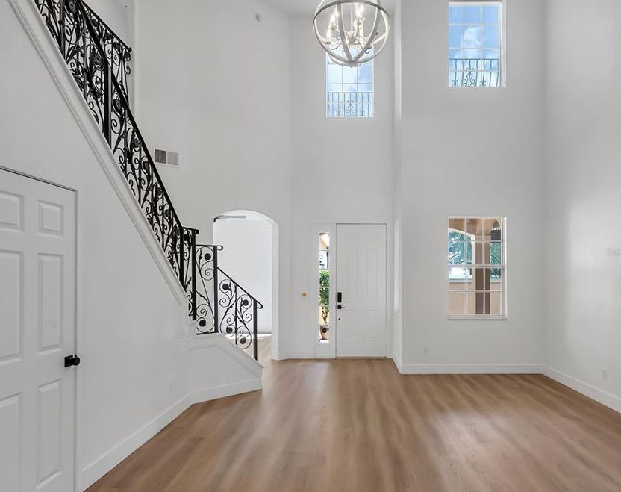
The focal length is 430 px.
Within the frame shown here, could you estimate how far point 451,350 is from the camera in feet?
21.8

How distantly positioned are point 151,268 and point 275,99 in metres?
4.60

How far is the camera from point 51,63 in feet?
9.06

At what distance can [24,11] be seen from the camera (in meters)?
2.52

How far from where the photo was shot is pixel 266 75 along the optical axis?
7.54m

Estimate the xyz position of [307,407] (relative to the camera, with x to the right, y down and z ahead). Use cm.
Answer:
(-3, 187, 501)

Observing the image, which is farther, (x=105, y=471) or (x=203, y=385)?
(x=203, y=385)

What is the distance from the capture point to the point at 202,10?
263 inches

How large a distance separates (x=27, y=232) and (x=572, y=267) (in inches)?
244

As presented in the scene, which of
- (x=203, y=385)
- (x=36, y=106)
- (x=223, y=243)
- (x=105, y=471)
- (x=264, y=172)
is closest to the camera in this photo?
(x=36, y=106)

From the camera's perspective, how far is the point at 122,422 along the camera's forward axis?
359cm

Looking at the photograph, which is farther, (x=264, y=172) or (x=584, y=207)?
(x=264, y=172)

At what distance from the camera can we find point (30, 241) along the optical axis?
8.63ft

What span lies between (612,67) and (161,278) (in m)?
5.59

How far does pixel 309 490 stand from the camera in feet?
10.1

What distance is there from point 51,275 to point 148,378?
1.59 metres

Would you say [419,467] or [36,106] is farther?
[419,467]

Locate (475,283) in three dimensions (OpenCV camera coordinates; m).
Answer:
(2.57, 0.58, 6.78)

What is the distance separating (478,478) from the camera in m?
3.24

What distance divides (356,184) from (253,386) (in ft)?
13.1

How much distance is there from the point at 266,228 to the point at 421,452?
8083mm

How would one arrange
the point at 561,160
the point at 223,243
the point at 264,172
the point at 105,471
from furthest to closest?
the point at 223,243 → the point at 264,172 → the point at 561,160 → the point at 105,471

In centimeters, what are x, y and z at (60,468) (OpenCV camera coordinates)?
(-166, 148, 286)
